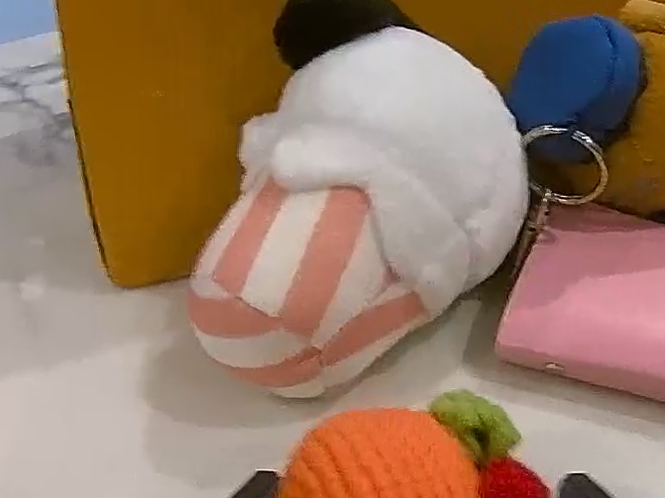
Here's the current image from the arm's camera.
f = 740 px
If the robot picked up the white plush, it would carry it to the orange storage box near (187, 40) by moving it to the left in the frame.
The white plush is the target; the vertical direction the orange storage box near (187, 40) needs to travel in the image is down.
